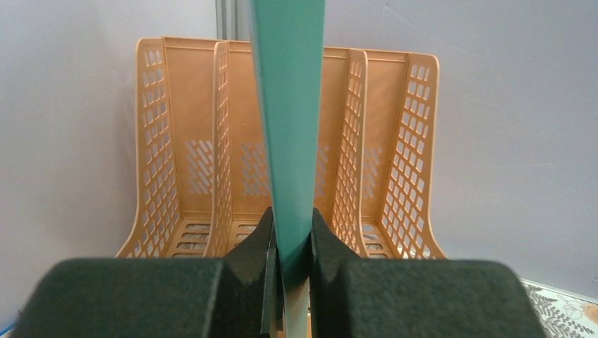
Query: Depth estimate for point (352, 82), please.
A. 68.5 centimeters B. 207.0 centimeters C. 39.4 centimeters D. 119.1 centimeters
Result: C.
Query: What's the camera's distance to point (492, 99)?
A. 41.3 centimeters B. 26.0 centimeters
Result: A.
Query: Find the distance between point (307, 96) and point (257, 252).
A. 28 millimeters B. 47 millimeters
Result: B.
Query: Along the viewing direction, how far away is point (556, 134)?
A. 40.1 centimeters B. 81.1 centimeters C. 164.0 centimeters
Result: A.
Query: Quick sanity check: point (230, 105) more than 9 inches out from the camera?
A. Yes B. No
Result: A.
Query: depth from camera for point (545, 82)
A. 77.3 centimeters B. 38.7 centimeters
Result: B.
